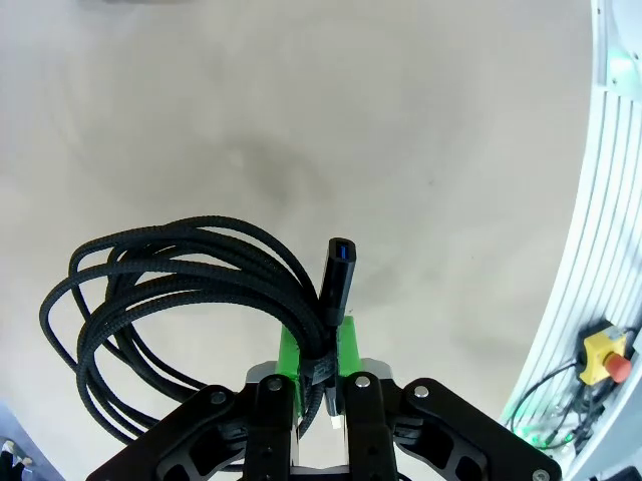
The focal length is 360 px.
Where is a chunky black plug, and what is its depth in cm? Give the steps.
Location: (338, 271)
Endpoints: (329, 326), (344, 238)
Apparent span = √((344 - 329)² + (326 - 238)²) = 89 px
True span ≈ 3.4 cm
Depth = focal length × true span / apparent span = 360 × 3.4 / 89 = 13.8 cm
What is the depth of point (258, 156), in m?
0.21
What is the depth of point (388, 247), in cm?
23.5
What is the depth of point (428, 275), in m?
0.25
